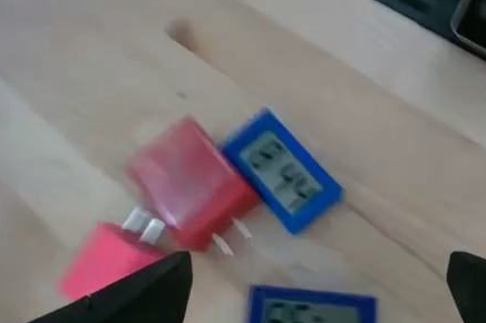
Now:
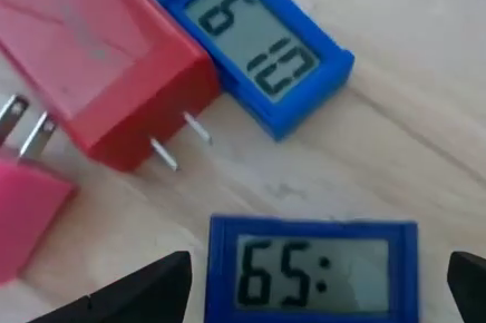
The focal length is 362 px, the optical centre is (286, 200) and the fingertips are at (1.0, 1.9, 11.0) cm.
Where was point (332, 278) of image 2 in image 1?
out of view
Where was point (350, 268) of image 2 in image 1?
out of view
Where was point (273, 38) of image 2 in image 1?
[292, 172]
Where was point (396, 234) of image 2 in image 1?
[362, 304]
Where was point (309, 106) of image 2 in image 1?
[314, 214]
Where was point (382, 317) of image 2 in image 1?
out of view
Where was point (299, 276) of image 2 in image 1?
out of view
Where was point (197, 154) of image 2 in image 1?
[245, 242]
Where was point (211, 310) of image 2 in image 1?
out of view
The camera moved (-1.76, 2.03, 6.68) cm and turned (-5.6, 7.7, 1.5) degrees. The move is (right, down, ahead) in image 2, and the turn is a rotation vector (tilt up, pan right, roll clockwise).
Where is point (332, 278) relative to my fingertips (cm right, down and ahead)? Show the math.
In image 1: out of view, so can't triangulate
Depth: about 10.5 cm
Right of the camera = (x - centre x) * depth / focal length = (332 - 286) * 10.5 / 362 = 1.3 cm
Down from the camera = (y - centre y) * depth / focal length = (278 - 200) * 10.5 / 362 = 2.3 cm
From the fingertips = (right, down, depth) - fingertips = (1.3, 2.3, 10.5) - (1.0, 1.9, 11.0) = (0.3, 0.4, -0.5) cm
Between the fingers? yes
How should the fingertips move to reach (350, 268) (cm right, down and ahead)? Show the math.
In image 1: out of view, so can't triangulate
Depth: about 10.5 cm
Right of the camera = (x - centre x) * depth / focal length = (350 - 286) * 10.5 / 362 = 1.9 cm
Down from the camera = (y - centre y) * depth / focal length = (268 - 200) * 10.5 / 362 = 2.0 cm
From the fingertips = (right, down, depth) - fingertips = (1.9, 2.0, 10.5) - (1.0, 1.9, 11.0) = (0.9, 0.1, -0.5) cm
Between the fingers? yes
